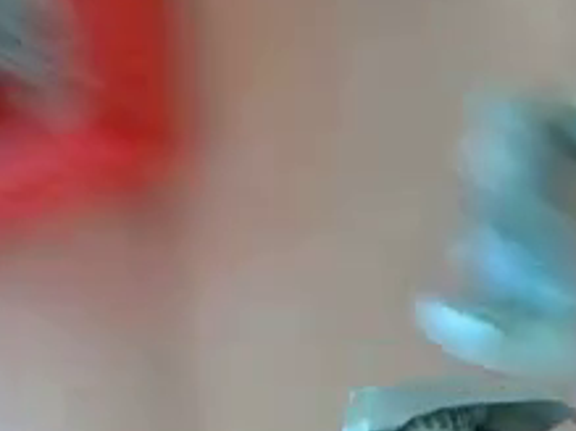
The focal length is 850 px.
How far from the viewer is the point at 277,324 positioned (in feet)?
0.637

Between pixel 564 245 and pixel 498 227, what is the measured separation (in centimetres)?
1.4

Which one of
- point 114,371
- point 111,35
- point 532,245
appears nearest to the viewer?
point 532,245

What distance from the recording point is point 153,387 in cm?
20.5

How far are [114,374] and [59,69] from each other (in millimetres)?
78

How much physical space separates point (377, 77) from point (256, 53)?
1.29 inches

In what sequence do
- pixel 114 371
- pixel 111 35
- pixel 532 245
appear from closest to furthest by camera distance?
pixel 532 245, pixel 111 35, pixel 114 371

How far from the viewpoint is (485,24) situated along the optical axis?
0.618 ft

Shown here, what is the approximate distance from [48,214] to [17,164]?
0.057 meters

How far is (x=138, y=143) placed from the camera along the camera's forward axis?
7.45 inches

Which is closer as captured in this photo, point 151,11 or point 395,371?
point 395,371

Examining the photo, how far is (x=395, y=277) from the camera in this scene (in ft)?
0.604

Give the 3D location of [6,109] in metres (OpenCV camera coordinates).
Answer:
(-0.074, -0.027, 0.238)

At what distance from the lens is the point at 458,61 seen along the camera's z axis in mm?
189

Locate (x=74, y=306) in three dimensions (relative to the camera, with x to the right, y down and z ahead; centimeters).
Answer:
(-5.3, 2.3, 22.0)

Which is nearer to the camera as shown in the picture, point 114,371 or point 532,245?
point 532,245

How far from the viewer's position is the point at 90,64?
17.4cm

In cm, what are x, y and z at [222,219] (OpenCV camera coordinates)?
(-1.5, 0.1, 20.7)

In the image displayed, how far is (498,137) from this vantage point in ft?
0.538

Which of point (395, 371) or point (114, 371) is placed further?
point (114, 371)

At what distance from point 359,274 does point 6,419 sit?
0.102m

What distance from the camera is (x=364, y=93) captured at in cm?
19.8

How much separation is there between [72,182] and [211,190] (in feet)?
0.105
